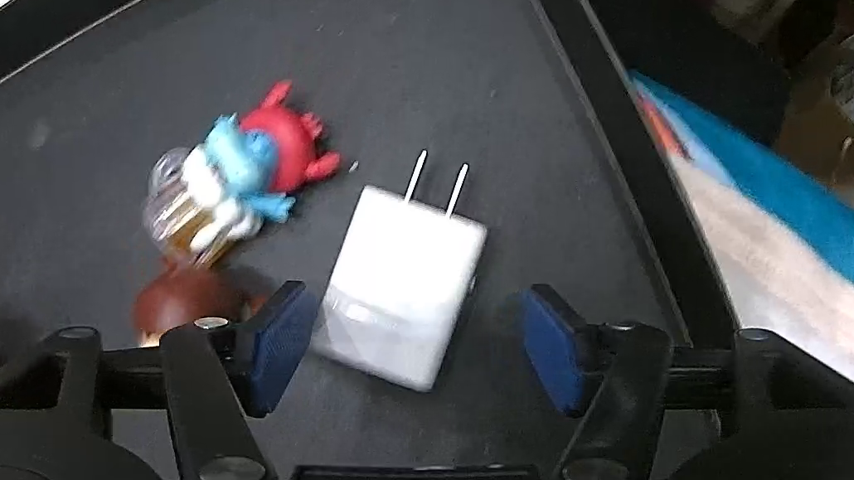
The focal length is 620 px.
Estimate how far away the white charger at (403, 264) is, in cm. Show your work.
Physical size ≈ 3.6 cm
Edges: (343, 242), (470, 288)
Size in pixels = sqrt((470 - 343)^2 + (288 - 242)^2) = 135 px
Depth = focal length * physical size / size in pixels = 620 * 3.6 / 135 = 16.5 cm
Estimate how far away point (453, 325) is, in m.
0.16
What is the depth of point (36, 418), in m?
0.06
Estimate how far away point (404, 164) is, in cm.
18.4
